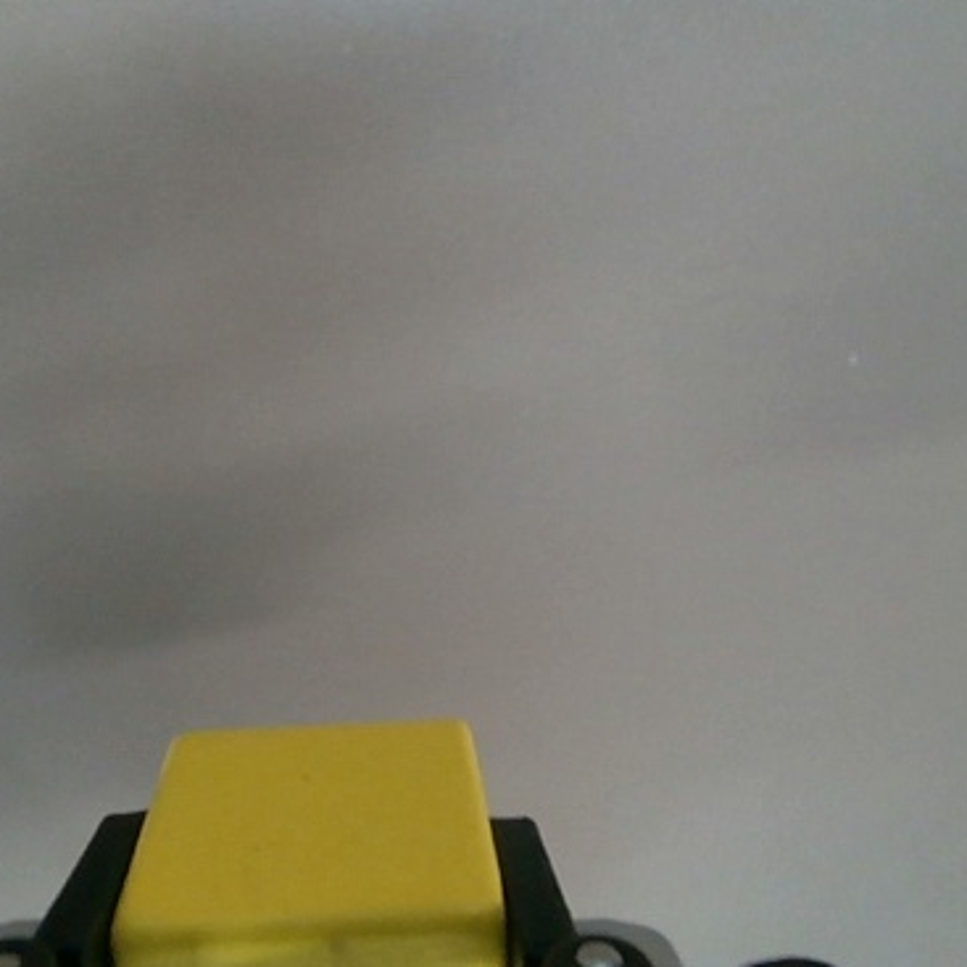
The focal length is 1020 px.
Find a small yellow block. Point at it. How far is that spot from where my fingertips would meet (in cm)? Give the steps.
Where the fingertips would meet: pixel (321, 863), depth ≈ 16.4 cm
Small yellow block: pixel (312, 852), depth ≈ 13.5 cm
Forward = object depth - fingertip depth = 13.5 - 16.4 = -2.9 cm
Right of the fingertips ≈ 0.1 cm
Down from the fingertips ≈ -1.2 cm
Total distance = √(forward² + right² + down²) = √((-2.9)² + 0.1² + (-1.2)²) = 3.1 cm
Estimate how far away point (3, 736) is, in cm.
38.0
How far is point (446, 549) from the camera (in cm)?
34.7
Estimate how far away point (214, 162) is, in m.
0.289
